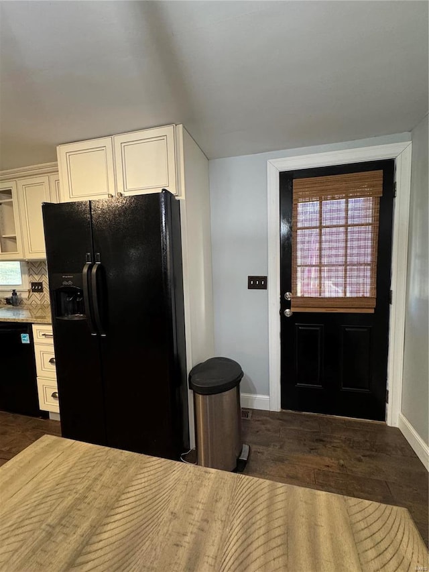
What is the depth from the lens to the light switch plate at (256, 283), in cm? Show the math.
Opposite edges: (247, 282), (267, 282)
Physical size parallel to the image plane ≈ 18.4 cm
Apparent size = 267 − 247 = 20 px
Focal length ≈ 260 px
Depth = focal length × physical size / apparent size = 260 × 18.4 / 20 = 239.2 cm
